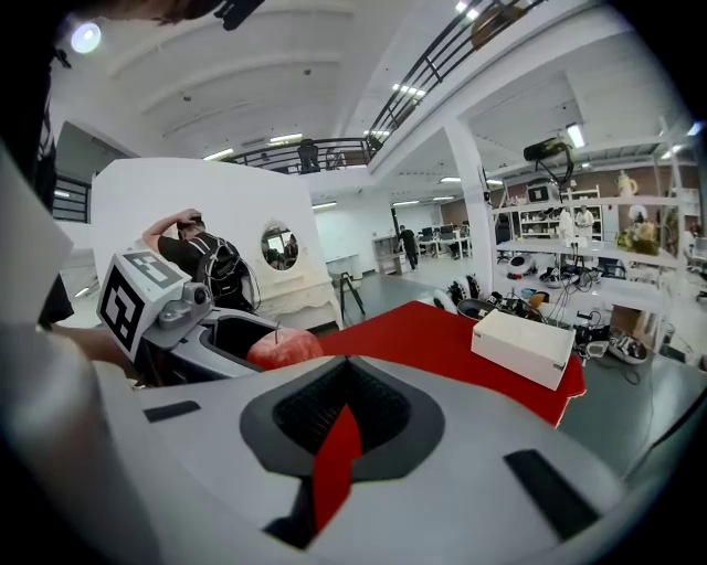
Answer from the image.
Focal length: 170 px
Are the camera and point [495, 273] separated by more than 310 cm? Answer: Nope.
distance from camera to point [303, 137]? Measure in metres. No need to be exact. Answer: Depth: 5.31 m.
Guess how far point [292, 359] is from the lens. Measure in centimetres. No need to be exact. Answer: 14 cm, roughly.
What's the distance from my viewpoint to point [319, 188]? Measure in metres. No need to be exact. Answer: Looks like 3.40 m.
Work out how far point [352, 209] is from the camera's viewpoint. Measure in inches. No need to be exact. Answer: About 193 in from the camera.
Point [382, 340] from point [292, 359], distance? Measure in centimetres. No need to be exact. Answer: That's roughly 50 cm.
